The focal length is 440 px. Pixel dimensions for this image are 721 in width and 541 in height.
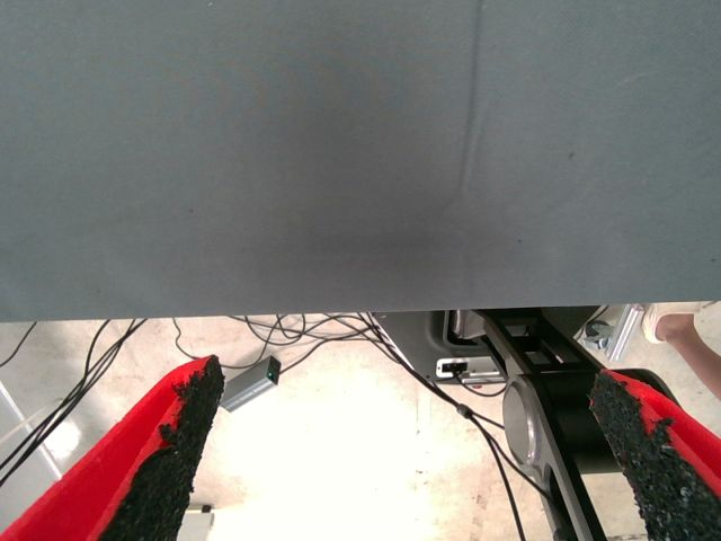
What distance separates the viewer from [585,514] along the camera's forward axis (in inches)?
16.29

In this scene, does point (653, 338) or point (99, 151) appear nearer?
point (99, 151)

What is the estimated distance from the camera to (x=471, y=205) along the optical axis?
0.678 feet

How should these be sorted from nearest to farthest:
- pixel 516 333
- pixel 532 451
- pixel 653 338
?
pixel 532 451 < pixel 516 333 < pixel 653 338

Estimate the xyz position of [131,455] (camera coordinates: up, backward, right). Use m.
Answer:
(-0.028, -0.068, -0.037)

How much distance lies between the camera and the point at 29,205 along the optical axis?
7.79 inches

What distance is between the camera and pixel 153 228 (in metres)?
0.206

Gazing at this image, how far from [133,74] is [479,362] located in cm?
95.7

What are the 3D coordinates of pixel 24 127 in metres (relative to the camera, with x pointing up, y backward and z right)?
(0.061, -0.180, -0.143)

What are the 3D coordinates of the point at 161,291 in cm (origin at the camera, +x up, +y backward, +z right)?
(-0.8, -22.5, -10.6)

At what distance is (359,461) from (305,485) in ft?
0.897

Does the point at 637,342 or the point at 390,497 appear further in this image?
the point at 390,497

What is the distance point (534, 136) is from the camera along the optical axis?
7.50 inches

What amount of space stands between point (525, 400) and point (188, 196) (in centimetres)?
46.4

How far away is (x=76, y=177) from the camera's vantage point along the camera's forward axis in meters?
0.192

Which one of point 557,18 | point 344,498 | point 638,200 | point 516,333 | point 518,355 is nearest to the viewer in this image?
point 557,18

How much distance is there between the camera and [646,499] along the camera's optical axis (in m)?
0.081

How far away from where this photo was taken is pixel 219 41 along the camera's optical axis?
6.53 inches

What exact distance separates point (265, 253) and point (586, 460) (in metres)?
0.435

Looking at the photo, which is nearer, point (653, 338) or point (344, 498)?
point (653, 338)

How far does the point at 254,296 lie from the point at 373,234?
0.234ft

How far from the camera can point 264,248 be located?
21.5 centimetres

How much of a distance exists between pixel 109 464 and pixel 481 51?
0.179 m
